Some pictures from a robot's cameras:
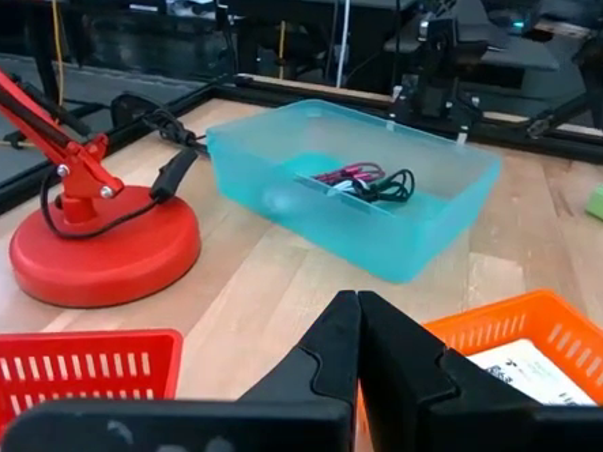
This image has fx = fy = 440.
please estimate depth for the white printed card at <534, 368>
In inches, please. roughly 10.0 in
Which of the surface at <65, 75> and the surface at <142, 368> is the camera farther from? the surface at <65, 75>
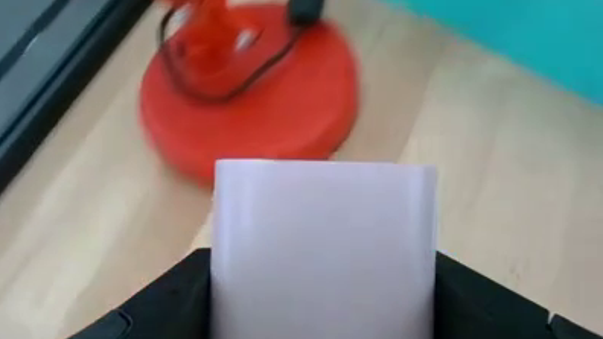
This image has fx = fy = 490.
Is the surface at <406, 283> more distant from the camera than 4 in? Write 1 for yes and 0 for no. 0
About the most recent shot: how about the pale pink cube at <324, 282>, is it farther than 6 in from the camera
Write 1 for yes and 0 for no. 0
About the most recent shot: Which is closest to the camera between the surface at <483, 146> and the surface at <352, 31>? the surface at <483, 146>
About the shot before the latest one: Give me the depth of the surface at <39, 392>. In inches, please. roughly 9.2 in
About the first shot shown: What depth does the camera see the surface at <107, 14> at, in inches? roughly 78.2 in
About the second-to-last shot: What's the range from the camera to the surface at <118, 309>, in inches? roughly 12.6 in
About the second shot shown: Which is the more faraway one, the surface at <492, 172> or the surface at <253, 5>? the surface at <253, 5>
